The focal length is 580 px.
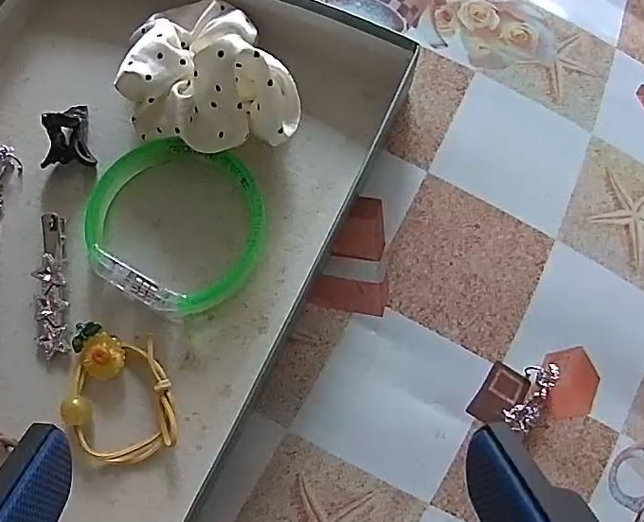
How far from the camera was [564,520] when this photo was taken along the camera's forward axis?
0.086 m

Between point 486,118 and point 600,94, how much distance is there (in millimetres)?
71

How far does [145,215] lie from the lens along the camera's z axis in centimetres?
24.6

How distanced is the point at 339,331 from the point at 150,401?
0.083m

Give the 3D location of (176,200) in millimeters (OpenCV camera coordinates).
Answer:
(-63, -26, 247)

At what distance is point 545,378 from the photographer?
0.768ft

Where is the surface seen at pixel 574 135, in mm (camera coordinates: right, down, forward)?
(126, -62, 266)

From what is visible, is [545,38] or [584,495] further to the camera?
[545,38]

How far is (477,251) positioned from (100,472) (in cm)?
18.6

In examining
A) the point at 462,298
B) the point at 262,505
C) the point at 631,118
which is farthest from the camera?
the point at 631,118

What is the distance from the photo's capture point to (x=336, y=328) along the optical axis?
0.785 ft

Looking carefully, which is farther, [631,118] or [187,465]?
[631,118]

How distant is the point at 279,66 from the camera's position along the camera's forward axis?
0.229 m

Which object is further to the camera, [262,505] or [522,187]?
[522,187]

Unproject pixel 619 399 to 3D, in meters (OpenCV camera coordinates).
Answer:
(0.135, 0.060, 0.232)

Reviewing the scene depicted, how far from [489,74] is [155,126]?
163mm

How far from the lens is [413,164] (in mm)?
260

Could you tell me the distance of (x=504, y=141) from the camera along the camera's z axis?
0.264 metres

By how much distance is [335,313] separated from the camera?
0.792 ft

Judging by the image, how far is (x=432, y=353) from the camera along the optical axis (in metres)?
0.237

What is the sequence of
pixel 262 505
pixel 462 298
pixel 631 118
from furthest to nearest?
pixel 631 118
pixel 462 298
pixel 262 505

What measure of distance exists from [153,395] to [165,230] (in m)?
0.071

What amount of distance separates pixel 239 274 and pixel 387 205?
0.240 ft
